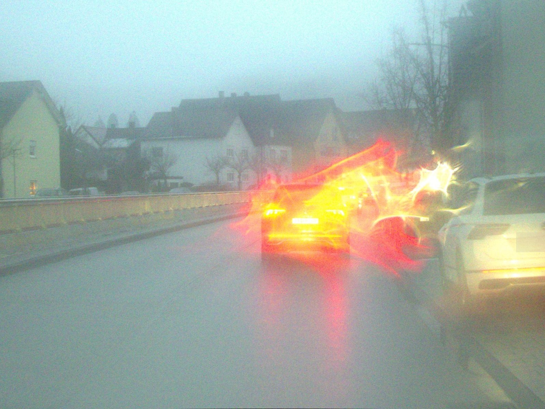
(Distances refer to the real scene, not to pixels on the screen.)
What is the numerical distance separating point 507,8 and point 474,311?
24.3 metres

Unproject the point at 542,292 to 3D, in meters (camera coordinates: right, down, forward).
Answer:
(2.97, 0.97, 12.87)

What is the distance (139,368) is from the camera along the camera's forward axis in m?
9.75

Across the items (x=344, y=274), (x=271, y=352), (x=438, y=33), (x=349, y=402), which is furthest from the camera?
(x=438, y=33)

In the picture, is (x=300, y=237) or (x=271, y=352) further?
(x=300, y=237)

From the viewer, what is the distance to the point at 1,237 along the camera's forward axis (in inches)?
851

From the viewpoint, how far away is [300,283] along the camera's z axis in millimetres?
22577

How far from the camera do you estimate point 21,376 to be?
30.3 ft

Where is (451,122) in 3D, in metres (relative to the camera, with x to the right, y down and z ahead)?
(3.83, -1.73, 24.89)

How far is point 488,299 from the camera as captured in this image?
13.0 m

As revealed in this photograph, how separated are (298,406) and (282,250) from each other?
14.5 m

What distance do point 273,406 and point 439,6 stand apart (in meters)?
17.9

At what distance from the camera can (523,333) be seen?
12.6m

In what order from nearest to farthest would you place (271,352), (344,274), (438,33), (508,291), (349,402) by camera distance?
(349,402) → (271,352) → (508,291) → (344,274) → (438,33)

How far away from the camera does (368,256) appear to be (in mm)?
22549

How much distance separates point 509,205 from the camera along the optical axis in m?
13.0

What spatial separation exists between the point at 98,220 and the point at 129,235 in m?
1.16

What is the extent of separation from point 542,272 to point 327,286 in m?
9.97

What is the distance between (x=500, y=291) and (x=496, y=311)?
22cm

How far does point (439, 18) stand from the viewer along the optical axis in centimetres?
2488

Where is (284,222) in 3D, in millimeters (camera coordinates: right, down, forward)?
(240, 338, 22725)

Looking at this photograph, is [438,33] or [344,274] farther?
[438,33]

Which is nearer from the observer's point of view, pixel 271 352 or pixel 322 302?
pixel 271 352
